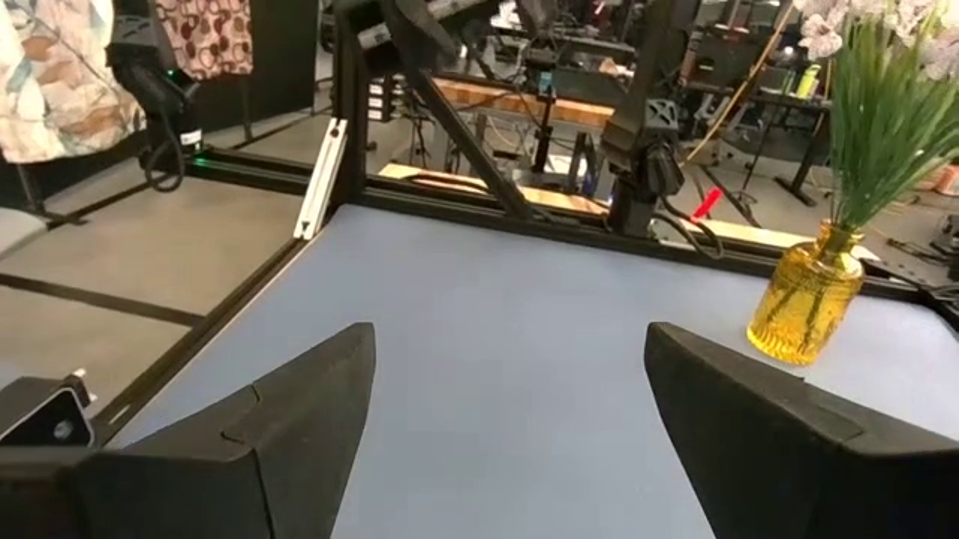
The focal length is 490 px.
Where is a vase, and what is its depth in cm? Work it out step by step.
Location: (814, 286)
Edges: (778, 358), (842, 229)
Span in pixels = sqrt((842 - 778)^2 + (358 - 229)^2) = 144 px
Physical span ≈ 12.6 cm
Depth = focal length * physical span / span in pixels = 490 * 12.6 / 144 = 42.9 cm
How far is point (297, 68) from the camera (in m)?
3.787
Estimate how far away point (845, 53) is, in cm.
34.0
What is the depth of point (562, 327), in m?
0.449
